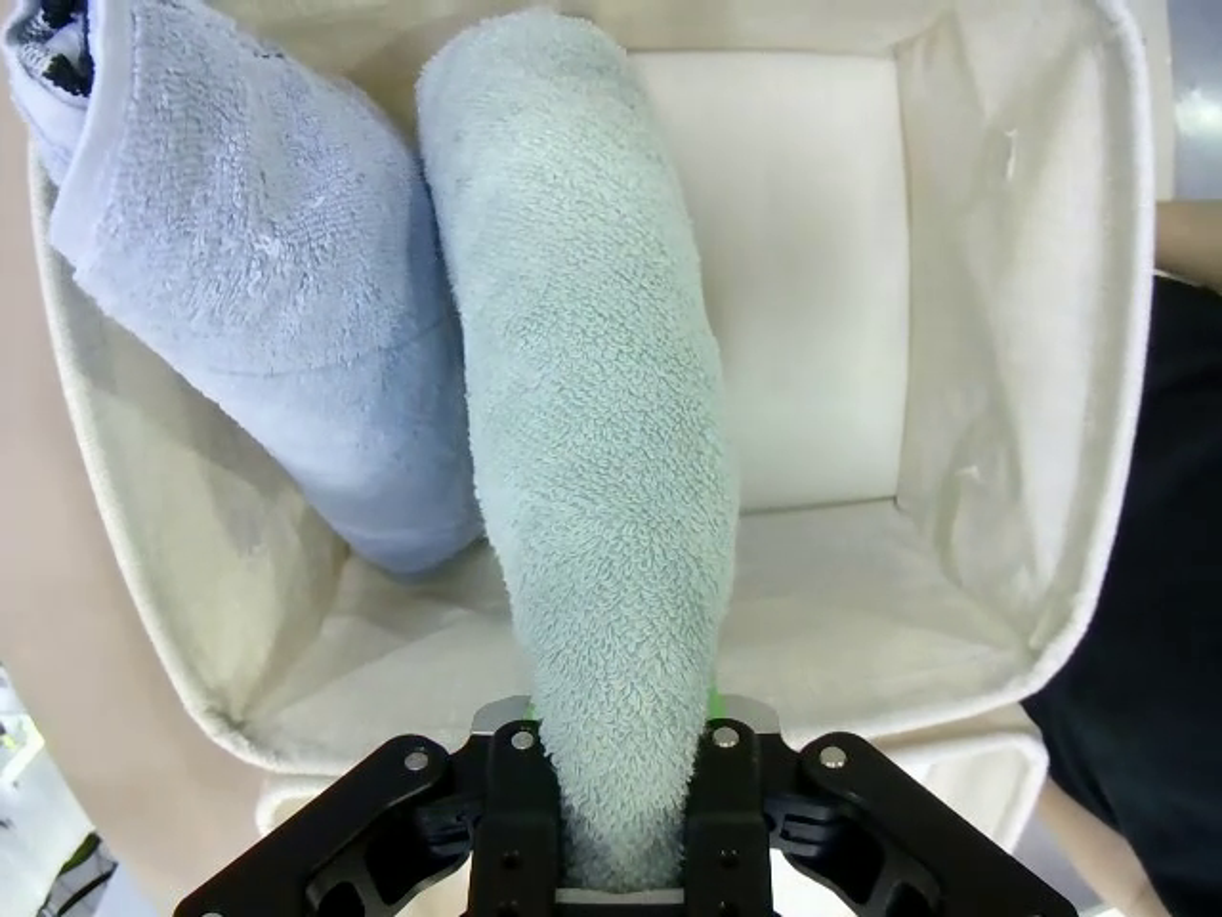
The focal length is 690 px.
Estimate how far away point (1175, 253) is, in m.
0.304
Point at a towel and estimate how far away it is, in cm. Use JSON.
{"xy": [604, 476], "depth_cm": 11.4}
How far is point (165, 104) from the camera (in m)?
0.087
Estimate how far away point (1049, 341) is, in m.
0.176
